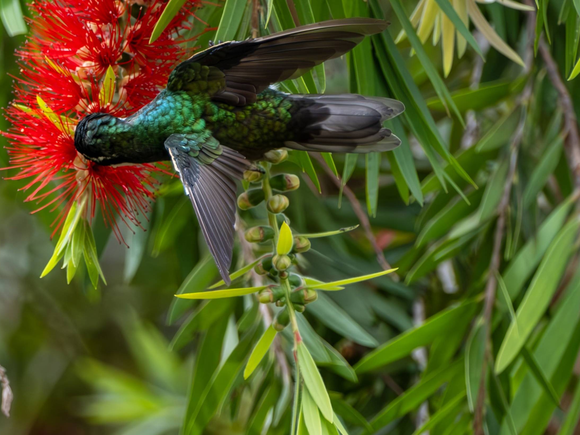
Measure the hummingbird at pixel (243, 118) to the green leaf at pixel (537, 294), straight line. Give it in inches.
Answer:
6.0 inches.
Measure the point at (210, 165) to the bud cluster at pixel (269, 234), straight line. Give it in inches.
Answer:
1.4 inches.
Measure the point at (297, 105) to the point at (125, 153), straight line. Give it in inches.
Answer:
2.0 inches.
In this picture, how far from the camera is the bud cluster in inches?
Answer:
10.8 inches.
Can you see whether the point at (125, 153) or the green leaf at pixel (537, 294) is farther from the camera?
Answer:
The green leaf at pixel (537, 294).
